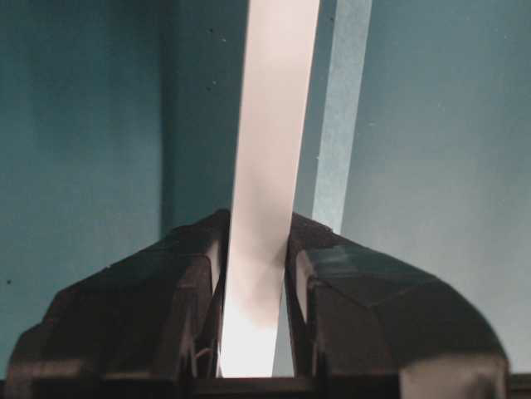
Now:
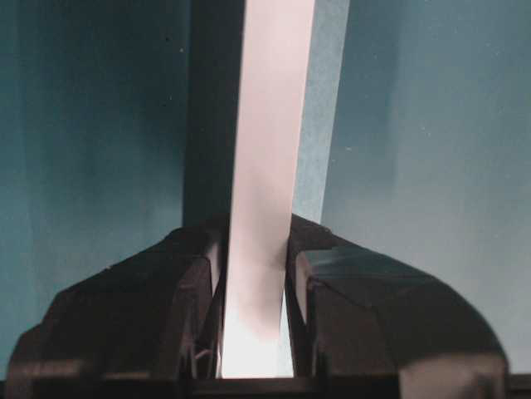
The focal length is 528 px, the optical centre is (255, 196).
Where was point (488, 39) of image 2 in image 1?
[498, 26]
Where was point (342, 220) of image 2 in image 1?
[364, 188]
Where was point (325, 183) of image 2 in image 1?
[350, 155]
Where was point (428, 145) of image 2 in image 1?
[443, 121]
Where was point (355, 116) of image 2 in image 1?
[378, 96]
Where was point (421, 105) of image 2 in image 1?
[437, 85]
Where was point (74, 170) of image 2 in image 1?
[129, 146]
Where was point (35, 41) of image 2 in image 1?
[94, 31]
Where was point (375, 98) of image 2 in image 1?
[396, 79]
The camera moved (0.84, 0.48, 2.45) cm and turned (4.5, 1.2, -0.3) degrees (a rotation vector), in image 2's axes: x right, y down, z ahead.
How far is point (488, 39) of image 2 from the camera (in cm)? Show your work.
In image 1: (498, 26)
Lens distortion: small
Without the rotation = (498, 26) rotated by (-4.5, -1.2, 0.3) degrees = (480, 73)
Disparity in y = 73 - 39 = 34 px
Pixels from centre = 73 - 196 = -123 px
Depth = (focal length * move down - pixels from centre * move ahead) / disparity = (528 * 0.48 - (-123) * 2.45) / 34 = (253.44 - (-301.35)) / 34 = 554.79 / 34 = 16.3 cm
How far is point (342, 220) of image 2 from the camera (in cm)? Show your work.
In image 1: (364, 188)
Lens distortion: small
Without the rotation = (364, 188) rotated by (-4.5, -1.2, 0.3) degrees = (353, 230)
Disparity in x = 353 - 342 = 11 px
Pixels from centre = 353 - 255 = 98 px
Depth = (focal length * move right - pixels from centre * move ahead) / disparity = (528 * 0.84 - 98 * 2.45) / 11 = (443.52 - 240.1) / 11 = 203.42 / 11 = 18.5 cm
